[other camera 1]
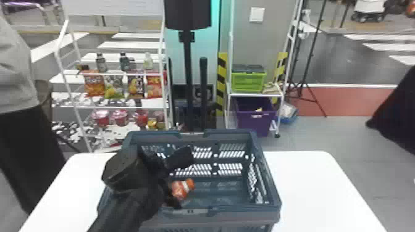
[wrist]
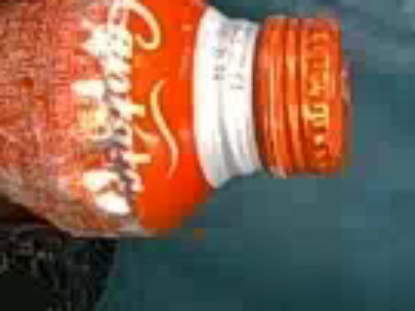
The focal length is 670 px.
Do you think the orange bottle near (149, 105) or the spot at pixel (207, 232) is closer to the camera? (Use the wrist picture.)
the orange bottle near (149, 105)
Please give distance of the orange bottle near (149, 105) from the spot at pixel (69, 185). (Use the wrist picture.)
approx. 2.3 centimetres
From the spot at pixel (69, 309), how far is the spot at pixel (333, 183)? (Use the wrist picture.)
approx. 15.3 centimetres
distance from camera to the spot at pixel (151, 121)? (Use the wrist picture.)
approx. 14.2 centimetres
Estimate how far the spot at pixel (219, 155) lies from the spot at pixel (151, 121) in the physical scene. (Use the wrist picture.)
approx. 1.8 centimetres
